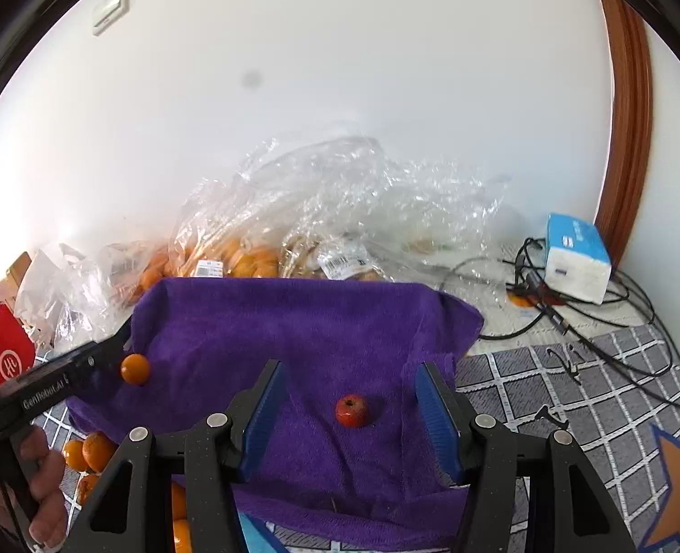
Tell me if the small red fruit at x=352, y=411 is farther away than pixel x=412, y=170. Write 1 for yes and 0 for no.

0

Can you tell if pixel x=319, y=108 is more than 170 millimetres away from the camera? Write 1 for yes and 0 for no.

1

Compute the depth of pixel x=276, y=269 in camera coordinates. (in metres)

approx. 0.336 metres

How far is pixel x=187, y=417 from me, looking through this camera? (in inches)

approx. 7.4 inches

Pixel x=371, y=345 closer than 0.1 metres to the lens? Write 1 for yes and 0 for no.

0

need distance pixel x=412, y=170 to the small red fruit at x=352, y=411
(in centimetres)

approx. 25.4 centimetres

